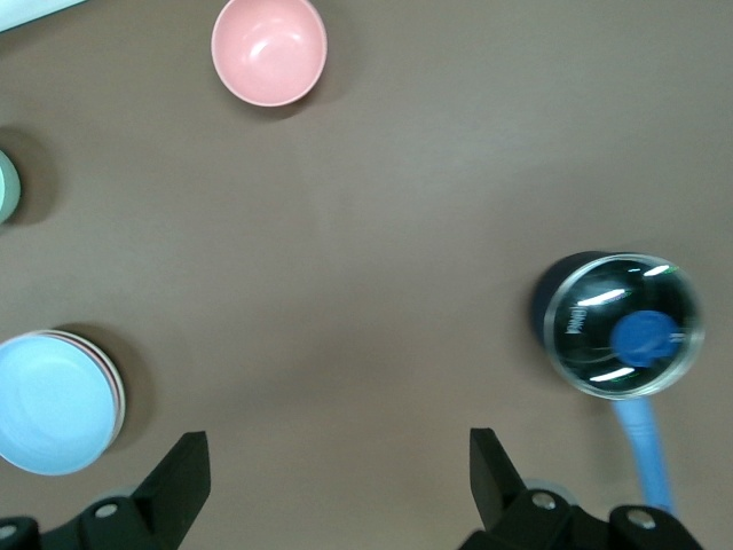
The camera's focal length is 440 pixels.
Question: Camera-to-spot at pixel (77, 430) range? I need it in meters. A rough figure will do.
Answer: 0.62m

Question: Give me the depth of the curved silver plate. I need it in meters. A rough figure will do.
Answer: No curved silver plate in this image

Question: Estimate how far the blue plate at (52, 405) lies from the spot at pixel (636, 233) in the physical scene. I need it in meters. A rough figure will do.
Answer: 0.83m

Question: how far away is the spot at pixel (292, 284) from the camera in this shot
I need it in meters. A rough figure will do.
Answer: 0.61m

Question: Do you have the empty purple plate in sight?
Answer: No

